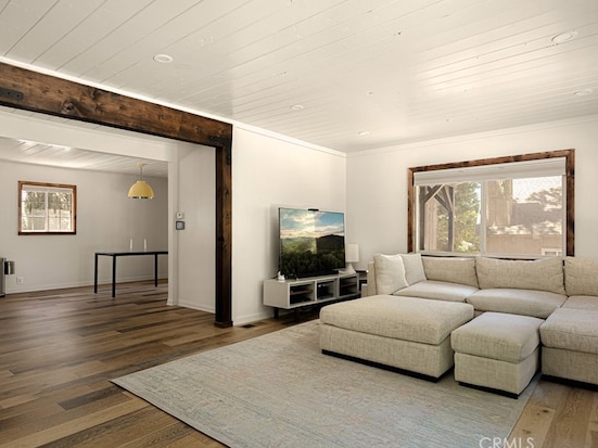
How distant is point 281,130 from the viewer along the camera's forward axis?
5.18 m

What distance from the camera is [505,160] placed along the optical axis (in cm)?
509

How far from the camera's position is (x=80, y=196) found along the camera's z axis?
7971 millimetres

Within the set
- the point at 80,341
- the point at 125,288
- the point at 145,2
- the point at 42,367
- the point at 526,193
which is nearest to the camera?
the point at 145,2

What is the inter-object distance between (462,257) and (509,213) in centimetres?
80

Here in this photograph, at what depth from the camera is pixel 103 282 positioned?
826 cm

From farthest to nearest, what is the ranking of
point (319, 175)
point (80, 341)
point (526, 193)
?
1. point (319, 175)
2. point (526, 193)
3. point (80, 341)

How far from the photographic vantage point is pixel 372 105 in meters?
4.10

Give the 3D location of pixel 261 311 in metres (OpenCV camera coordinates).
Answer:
(-0.49, 1.12, 5.17)

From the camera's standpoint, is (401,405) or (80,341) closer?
(401,405)

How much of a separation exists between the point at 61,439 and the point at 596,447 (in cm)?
279

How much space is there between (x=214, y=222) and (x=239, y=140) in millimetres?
1271

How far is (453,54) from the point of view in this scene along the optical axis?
294cm

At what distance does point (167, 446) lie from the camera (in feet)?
6.88

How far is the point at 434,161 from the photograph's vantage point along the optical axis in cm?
570

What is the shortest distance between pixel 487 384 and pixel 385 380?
69 cm

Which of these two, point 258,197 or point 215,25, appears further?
point 258,197

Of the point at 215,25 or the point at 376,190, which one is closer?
the point at 215,25

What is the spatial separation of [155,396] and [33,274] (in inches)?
236

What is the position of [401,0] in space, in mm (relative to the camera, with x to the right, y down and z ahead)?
(554, -1218, 2221)

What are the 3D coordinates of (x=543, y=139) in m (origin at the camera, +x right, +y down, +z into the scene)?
(2.86, -0.99, 4.84)

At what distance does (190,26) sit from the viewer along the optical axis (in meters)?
2.49

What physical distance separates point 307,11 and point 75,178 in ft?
23.4
